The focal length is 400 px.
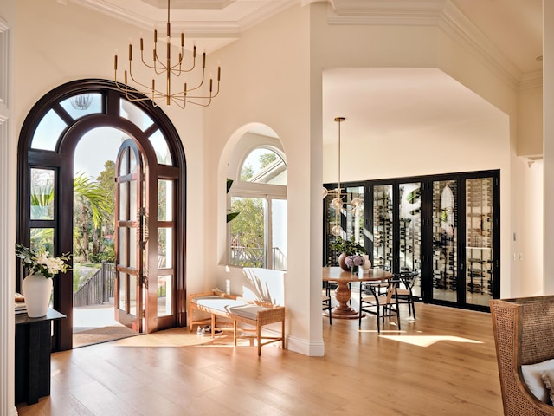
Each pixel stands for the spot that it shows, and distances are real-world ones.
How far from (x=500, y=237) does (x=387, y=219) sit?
2.01 m

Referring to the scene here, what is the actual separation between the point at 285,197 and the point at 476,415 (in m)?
5.88

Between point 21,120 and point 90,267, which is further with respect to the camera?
point 90,267

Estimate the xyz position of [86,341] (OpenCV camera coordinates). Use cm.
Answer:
(-219, 154, 464)

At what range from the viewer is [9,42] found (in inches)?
103

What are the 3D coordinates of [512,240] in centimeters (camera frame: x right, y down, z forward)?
(359, 50, 616)

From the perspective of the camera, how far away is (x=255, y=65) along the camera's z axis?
496 centimetres

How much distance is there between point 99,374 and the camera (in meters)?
3.67

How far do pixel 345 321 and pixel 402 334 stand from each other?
93 cm

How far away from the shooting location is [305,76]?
4328mm

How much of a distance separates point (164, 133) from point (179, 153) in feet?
1.06

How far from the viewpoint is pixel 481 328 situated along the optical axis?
5453 mm

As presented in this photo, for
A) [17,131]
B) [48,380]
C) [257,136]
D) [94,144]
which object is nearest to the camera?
[48,380]

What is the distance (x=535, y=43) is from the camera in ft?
17.3

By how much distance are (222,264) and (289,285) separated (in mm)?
1436

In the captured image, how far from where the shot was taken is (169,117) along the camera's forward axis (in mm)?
5336

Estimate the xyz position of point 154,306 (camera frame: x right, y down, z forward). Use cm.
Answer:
(-156, 125, 513)

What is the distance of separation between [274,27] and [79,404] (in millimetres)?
4234

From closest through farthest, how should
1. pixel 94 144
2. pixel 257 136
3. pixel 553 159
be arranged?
pixel 553 159, pixel 257 136, pixel 94 144

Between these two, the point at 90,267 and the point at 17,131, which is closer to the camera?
the point at 17,131

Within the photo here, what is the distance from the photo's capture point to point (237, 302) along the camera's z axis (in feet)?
16.2

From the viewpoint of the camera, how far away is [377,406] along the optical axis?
309 cm

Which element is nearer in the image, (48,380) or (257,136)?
(48,380)
